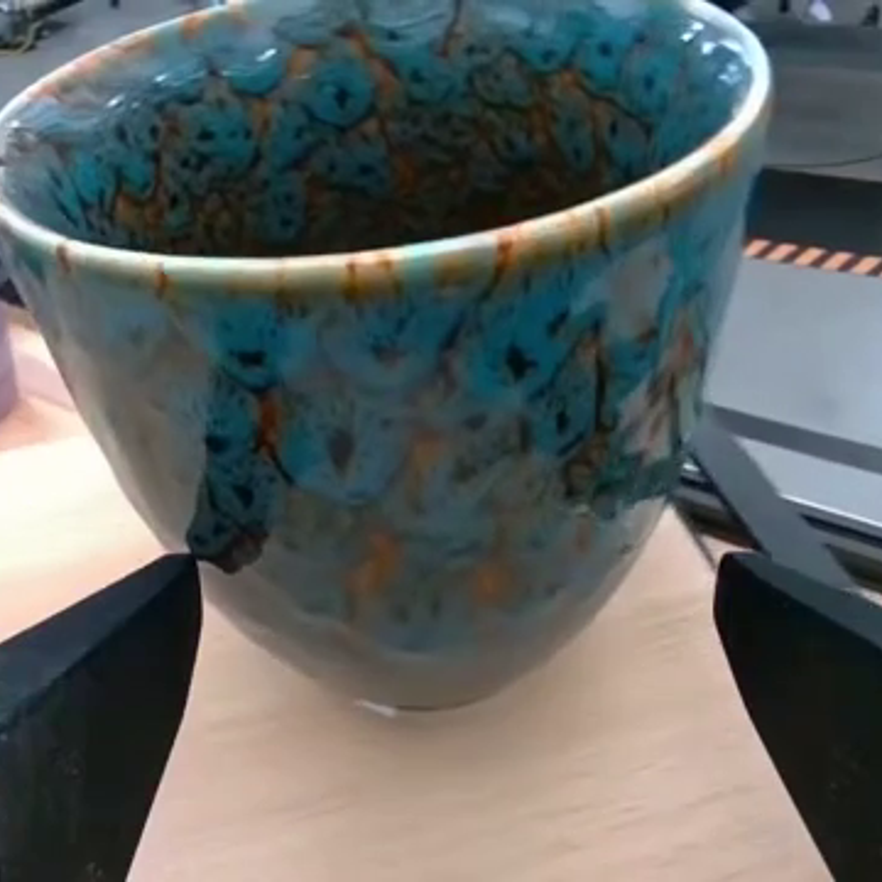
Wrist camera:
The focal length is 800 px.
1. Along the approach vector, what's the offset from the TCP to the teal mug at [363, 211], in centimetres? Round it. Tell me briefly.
Still 8 cm.
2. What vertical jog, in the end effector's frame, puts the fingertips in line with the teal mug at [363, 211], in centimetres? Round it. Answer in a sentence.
The gripper should go 4 cm up.
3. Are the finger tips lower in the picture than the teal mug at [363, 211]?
Yes.
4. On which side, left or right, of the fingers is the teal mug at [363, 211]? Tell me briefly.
Confirmed: left.
